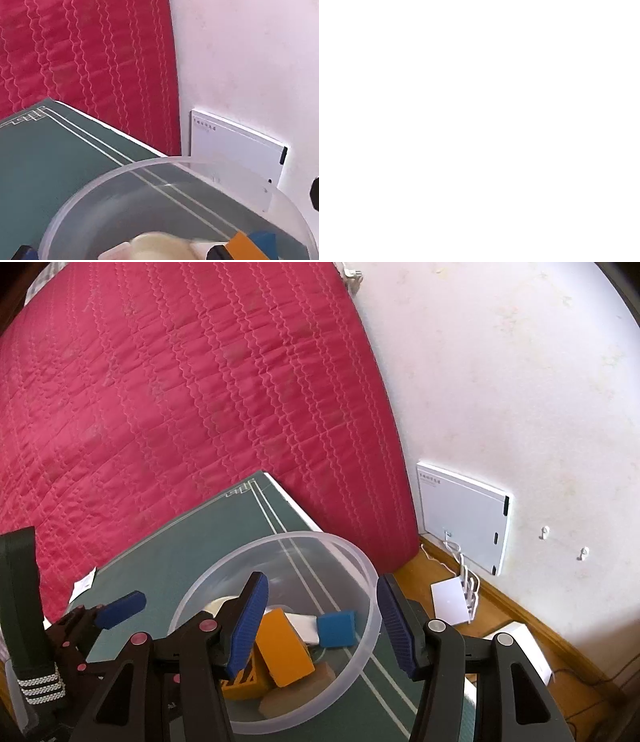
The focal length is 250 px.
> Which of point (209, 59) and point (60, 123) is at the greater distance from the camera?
Point (209, 59)
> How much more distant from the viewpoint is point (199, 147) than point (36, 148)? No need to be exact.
65 centimetres
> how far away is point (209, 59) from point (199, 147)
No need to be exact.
37 centimetres
